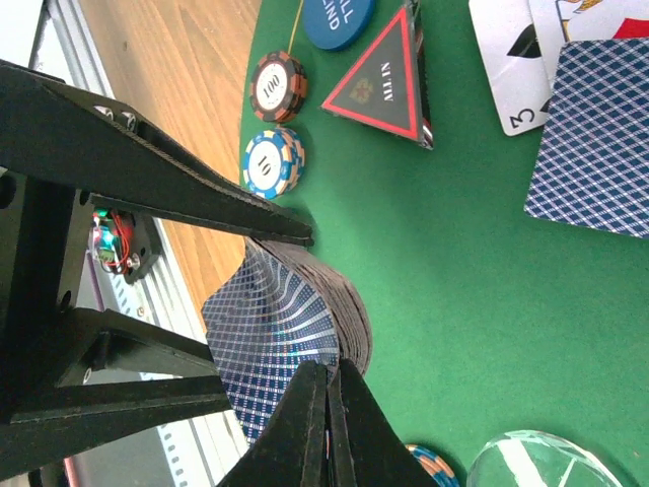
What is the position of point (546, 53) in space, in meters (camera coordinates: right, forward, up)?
(0.081, 0.145, 0.071)

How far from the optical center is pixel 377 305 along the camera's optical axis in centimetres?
20.8

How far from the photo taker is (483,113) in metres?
0.167

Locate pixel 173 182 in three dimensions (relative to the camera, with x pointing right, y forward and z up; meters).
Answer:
(-0.037, 0.095, 0.015)

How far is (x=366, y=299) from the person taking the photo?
212 mm

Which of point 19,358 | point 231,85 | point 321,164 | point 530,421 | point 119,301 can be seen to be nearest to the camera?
point 19,358

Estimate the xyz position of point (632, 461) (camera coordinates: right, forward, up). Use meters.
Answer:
(0.109, 0.141, -0.077)

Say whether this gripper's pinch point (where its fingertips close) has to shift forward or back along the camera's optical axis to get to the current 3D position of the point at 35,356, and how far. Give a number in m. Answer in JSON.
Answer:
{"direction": "forward", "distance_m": 0.021}

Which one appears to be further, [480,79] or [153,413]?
[480,79]

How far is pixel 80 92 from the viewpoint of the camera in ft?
0.315

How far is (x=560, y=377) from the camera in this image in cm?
15.4

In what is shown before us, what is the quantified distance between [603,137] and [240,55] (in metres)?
0.225

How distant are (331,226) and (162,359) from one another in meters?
0.116

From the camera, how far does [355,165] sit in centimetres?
21.2

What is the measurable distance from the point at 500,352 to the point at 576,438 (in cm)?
4.0

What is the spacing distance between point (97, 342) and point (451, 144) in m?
0.162

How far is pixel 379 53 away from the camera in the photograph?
186 mm

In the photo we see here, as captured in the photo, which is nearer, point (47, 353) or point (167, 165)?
point (167, 165)

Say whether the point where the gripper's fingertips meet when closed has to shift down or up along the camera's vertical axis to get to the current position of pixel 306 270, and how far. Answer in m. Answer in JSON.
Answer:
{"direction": "up", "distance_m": 0.027}

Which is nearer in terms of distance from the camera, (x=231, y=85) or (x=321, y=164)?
(x=321, y=164)

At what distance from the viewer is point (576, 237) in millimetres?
148

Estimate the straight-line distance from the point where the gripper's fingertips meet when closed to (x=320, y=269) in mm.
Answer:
27

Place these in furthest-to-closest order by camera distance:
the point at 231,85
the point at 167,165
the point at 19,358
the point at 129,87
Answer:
1. the point at 129,87
2. the point at 231,85
3. the point at 19,358
4. the point at 167,165

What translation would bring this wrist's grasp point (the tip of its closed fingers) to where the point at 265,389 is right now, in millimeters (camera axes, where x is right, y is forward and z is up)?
(-18, 15, -7)

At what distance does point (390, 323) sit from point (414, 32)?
5.40 inches

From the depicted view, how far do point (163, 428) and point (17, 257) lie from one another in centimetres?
31.8

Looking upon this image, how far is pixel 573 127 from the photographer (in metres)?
0.140
